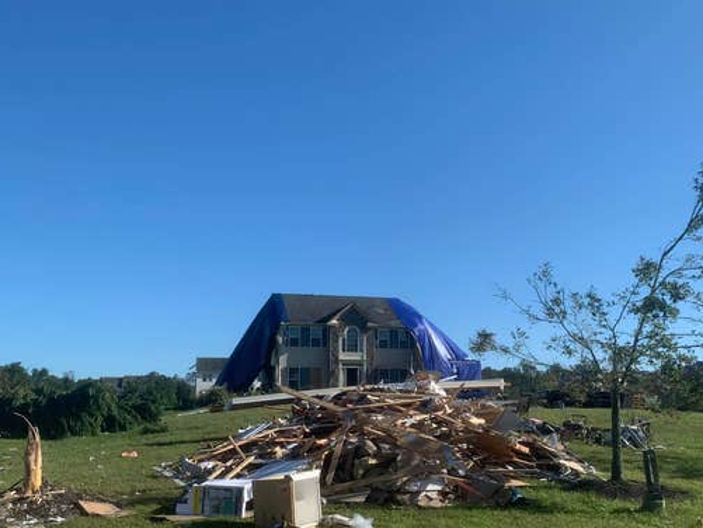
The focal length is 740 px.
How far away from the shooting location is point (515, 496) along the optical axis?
33.7 feet

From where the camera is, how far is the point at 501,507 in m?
10.0

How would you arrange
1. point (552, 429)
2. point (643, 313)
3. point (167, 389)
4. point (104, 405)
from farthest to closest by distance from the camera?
point (167, 389), point (104, 405), point (552, 429), point (643, 313)

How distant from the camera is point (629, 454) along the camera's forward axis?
644 inches

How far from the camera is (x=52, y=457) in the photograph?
18188 mm

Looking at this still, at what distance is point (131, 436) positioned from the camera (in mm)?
24003

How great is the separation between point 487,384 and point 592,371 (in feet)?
44.9

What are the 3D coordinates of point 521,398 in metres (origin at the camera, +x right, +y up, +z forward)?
(4.75, -3.76, 20.78)

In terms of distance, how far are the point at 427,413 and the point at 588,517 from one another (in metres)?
5.09

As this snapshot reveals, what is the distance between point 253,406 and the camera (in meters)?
29.4

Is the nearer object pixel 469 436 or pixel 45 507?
pixel 45 507

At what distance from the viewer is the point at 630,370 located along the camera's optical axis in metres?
11.4

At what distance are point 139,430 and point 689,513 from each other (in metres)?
19.9

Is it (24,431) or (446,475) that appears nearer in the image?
(446,475)

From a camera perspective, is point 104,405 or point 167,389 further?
point 167,389

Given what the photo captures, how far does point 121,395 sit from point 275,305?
16736 mm

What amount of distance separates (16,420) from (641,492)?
2289cm

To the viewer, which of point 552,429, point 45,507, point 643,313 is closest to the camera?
point 45,507

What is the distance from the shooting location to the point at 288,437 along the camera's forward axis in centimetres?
1360

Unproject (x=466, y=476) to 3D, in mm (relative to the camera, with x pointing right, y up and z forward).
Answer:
(1687, -3121, 10877)

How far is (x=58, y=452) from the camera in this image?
63.8 ft

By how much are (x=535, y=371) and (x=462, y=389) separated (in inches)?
360

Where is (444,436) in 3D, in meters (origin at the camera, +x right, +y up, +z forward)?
(1.60, -2.98, 12.84)
